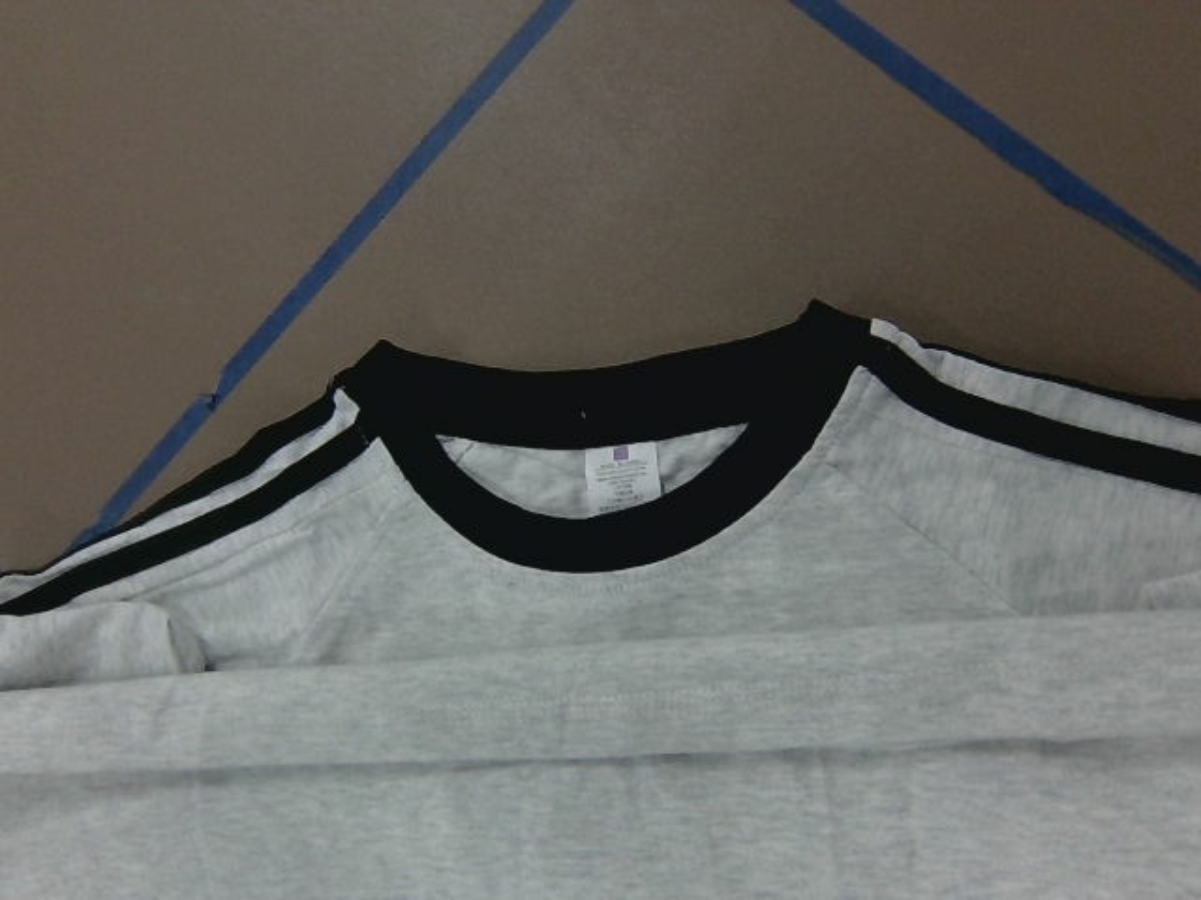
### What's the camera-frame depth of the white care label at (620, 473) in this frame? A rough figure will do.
Close to 31 cm.

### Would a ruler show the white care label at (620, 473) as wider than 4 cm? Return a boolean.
False

